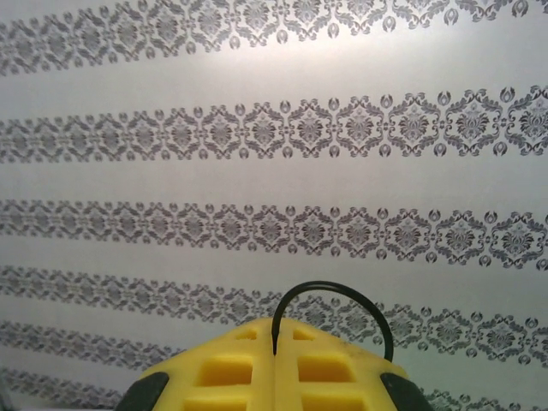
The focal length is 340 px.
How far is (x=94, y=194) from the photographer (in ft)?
1.764

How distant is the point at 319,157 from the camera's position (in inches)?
16.61

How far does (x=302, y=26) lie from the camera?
1.256ft

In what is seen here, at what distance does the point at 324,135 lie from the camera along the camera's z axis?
0.413m

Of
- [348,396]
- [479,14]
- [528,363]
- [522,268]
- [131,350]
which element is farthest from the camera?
[131,350]

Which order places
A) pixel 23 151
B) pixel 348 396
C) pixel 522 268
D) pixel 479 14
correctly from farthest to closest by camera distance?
pixel 23 151 > pixel 522 268 > pixel 479 14 > pixel 348 396

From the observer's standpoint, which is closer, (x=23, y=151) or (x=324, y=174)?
(x=324, y=174)

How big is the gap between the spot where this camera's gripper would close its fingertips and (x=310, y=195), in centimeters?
35.4

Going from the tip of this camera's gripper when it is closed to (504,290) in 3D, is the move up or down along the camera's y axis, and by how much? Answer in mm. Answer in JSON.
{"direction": "down", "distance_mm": 64}

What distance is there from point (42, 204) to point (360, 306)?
54.9 centimetres

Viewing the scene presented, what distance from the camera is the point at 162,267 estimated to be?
21.50 inches

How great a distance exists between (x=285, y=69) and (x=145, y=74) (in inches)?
7.68

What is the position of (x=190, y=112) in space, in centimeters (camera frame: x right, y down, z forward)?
(-11.2, -13.0, 45.1)

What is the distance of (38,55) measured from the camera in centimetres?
48.7

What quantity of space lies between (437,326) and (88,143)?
0.568 metres

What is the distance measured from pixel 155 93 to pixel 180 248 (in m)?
0.230

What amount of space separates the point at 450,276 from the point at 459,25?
0.939 feet

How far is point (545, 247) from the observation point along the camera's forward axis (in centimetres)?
37.9

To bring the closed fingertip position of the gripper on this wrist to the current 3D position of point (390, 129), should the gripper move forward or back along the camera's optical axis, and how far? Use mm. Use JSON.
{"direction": "forward", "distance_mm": 297}

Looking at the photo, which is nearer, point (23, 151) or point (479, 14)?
point (479, 14)

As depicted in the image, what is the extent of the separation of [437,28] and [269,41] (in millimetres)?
184

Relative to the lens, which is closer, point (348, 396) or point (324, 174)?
point (348, 396)

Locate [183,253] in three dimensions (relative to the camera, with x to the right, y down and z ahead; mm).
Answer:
(-141, 70, 526)

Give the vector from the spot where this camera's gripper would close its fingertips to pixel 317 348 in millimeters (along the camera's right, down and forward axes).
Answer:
(9, -5, -20)

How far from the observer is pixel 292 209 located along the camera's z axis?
45.3 cm

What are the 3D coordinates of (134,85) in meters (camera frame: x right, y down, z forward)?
(-0.193, -0.171, 0.461)

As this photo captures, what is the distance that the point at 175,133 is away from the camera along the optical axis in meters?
0.466
